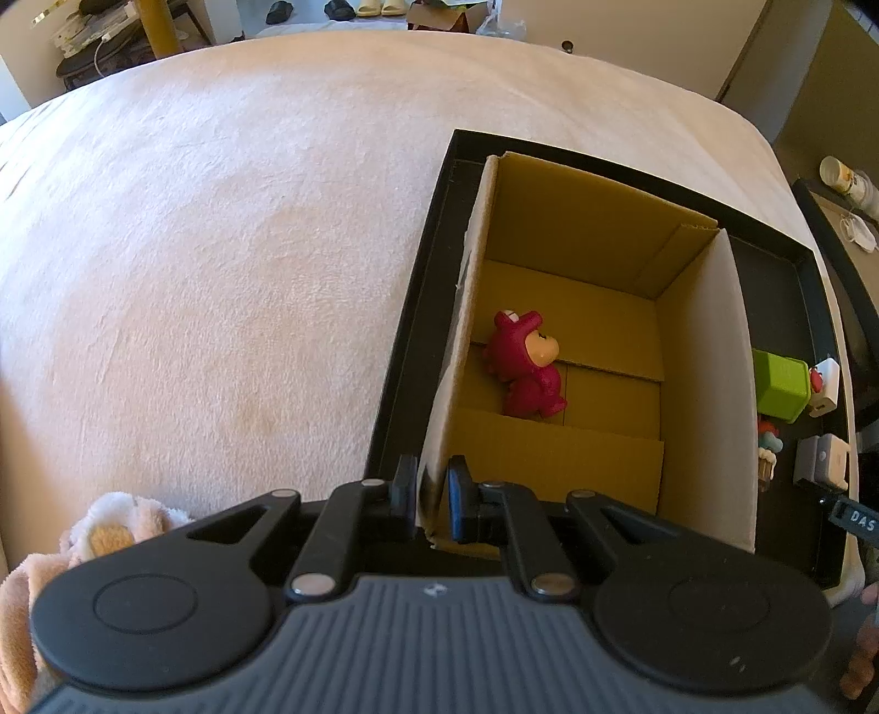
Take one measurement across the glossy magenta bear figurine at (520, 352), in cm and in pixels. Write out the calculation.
Physical size ≈ 5.5 cm
Edges: (515, 314), (530, 415)
Apparent size = √((530 - 515)² + (415 - 314)²) = 102 px
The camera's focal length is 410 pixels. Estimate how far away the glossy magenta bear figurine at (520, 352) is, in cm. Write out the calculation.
Depth = focal length · physical size / apparent size = 410 · 5.5 / 102 = 22.1 cm
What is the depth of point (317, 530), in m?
0.07
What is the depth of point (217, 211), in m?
0.30
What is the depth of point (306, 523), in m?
0.09
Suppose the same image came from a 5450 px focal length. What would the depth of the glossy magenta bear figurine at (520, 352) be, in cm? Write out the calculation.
Depth = focal length · physical size / apparent size = 5450 · 5.5 / 102 = 293.9 cm
